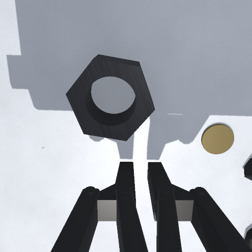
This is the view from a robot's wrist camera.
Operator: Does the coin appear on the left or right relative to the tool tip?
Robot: right
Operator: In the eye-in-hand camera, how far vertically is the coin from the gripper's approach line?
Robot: 1.5 centimeters up
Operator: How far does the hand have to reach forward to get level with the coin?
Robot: approximately 1.0 centimeters
